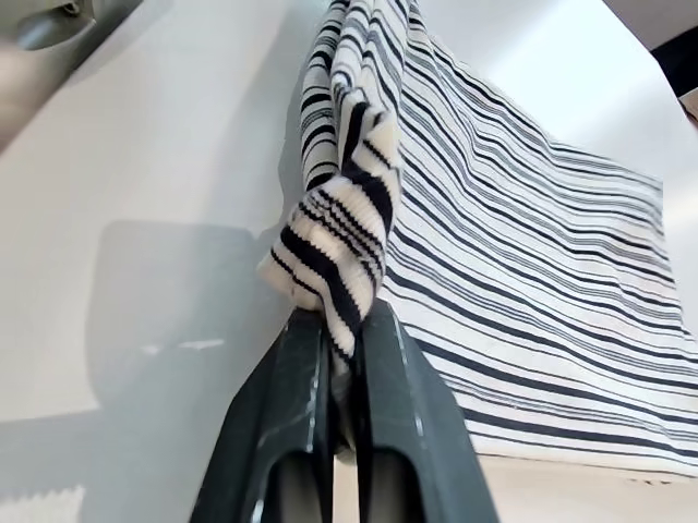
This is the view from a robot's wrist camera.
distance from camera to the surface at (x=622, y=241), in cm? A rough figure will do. Looks like 24 cm.
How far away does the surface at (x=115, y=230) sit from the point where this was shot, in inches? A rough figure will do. I'd say 4 in.
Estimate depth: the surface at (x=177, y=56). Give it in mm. Roughly 144 mm.
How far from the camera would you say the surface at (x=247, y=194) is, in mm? Approximately 132 mm.
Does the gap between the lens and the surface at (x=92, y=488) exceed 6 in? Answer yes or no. No.
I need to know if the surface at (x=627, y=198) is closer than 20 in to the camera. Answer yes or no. Yes.
